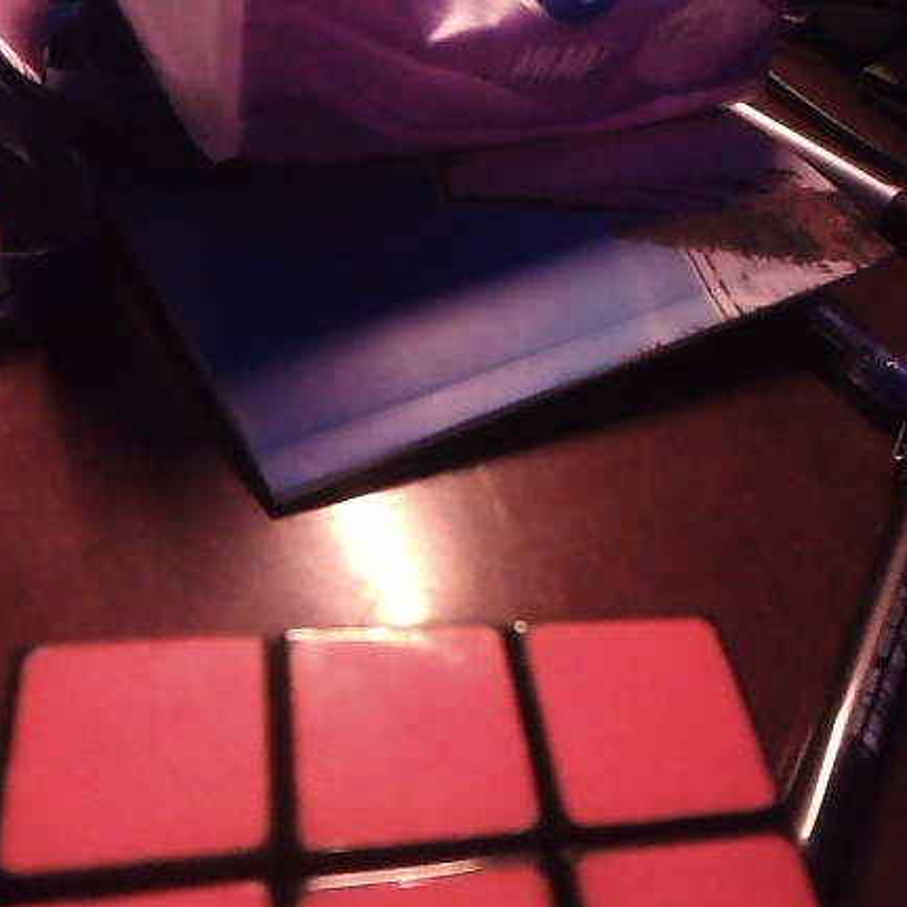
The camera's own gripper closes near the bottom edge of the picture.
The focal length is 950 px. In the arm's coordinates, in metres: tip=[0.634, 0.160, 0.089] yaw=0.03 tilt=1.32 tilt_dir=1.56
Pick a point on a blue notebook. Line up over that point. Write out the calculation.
Blue notebook: pixel (453, 316)
Spot straight below the gripper: (375, 874)
Gap right in the image ≈ 0.007 m
Gap up in the image ≈ 0.117 m
Image right, in the arm's axes = (cos(yaw), sin(yaw)) = (cos(0.03), sin(0.03)) = (1.000, 0.030)
Image up, in the arm's axes = (-sin(yaw), cos(yaw)) = (-0.030, 1.000)
Move = gap right × image right + gap up × image up = 0.007 × (1.000, 0.030) + 0.117 × (-0.030, 1.000) = (0.003, 0.117) m
New position = tip + move = (0.634, 0.160) + (0.003, 0.117) = (0.637, 0.277) m
Length of the move = √(0.003² + 0.117²) = 0.117 m
Lined up already (within 0.02 m)? 0.117 ≥ 0.02, so no
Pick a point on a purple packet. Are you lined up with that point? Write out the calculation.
Purple packet: pixel (474, 72)
Spot straight below the gripper: (375, 874)
Gap right in the image ≈ 0.004 m
Gap up in the image ≈ 0.146 m
Image right, in the arm's axes = (cos(yaw), sin(yaw)) = (cos(0.03), sin(0.03)) = (1.000, 0.030)
Image up, in the arm's axes = (-sin(yaw), cos(yaw)) = (-0.030, 1.000)
Move = gap right × image right + gap up × image up = 0.004 × (1.000, 0.030) + 0.146 × (-0.030, 1.000) = (0.000, 0.146) m
New position = tip + move = (0.634, 0.160) + (0.000, 0.146) = (0.634, 0.306) m
Length of the move = √(0.000² + 0.146²) = 0.146 m
Lined up (within 0.02 m)? 0.146 ≥ 0.02, so no
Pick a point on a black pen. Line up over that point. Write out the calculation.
Black pen: pixel (895, 611)
Spot straight below the gripper: (375, 874)
Gap right in the image ≈ 0.085 m
Gap up in the image ≈ 0.061 m
Image right, in the arm's axes = (cos(yaw), sin(yaw)) = (cos(0.03), sin(0.03)) = (1.000, 0.030)
Image up, in the arm's axes = (-sin(yaw), cos(yaw)) = (-0.030, 1.000)
Move = gap right × image right + gap up × image up = 0.085 × (1.000, 0.030) + 0.061 × (-0.030, 1.000) = (0.083, 0.064) m
New position = tip + move = (0.634, 0.160) + (0.083, 0.064) = (0.717, 0.224) m
Length of the move = √(0.083² + 0.064²) = 0.105 m
Lined up already (within 0.02 m)? 0.105 ≥ 0.02, so no
